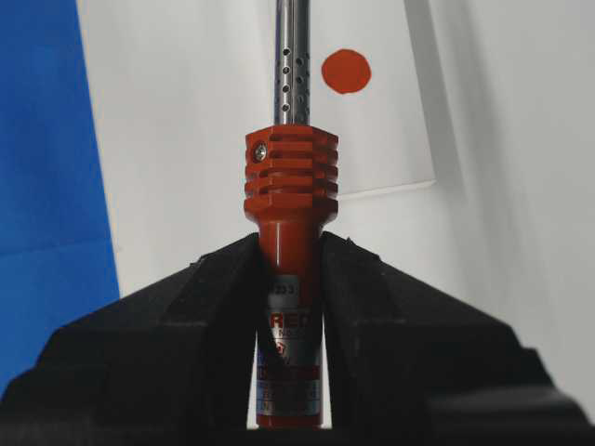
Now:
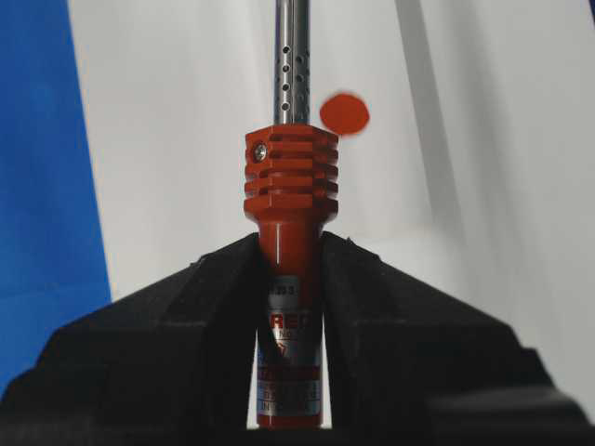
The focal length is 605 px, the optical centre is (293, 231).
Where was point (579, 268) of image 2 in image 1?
[578, 225]
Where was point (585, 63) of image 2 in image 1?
[583, 23]
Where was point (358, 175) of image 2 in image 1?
[359, 130]
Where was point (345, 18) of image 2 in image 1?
out of view
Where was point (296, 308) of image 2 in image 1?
moved
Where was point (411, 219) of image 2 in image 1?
[411, 173]
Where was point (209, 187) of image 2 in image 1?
[211, 145]
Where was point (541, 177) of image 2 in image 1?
[540, 134]
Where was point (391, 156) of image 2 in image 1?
[392, 111]
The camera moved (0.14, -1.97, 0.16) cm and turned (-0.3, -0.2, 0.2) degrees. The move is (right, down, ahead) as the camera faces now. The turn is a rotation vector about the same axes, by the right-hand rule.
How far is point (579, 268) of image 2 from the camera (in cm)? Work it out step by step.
Match in image 1: (578, 225)
Lens distortion: small
Corrected for the turn = (578, 225) rotated by (0.3, 0.2, -0.2) degrees = (581, 221)
Disparity in y = 221 − 268 = -47 px
Pixels from centre = 221 − 231 = -10 px
Depth = (focal length × move down − pixels from centre × move ahead) / disparity = (605 × (-1.97) − (-10) × 0.16) / (-47) = (-1191.85 − (-1.6)) / (-47) = -1190.25 / (-47) = 25.3 cm
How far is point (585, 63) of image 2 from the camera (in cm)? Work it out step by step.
Match in image 1: (583, 23)
Lens distortion: small
Corrected for the turn = (583, 23) rotated by (0.3, 0.2, -0.2) degrees = (585, 18)
Disparity in y = 18 − 63 = -45 px
Pixels from centre = 18 − 231 = -213 px
Depth = (focal length × move down − pixels from centre × move ahead) / disparity = (605 × (-1.97) − (-213) × 0.16) / (-45) = (-1191.85 − (-34.08)) / (-45) = -1157.77 / (-45) = 25.7 cm
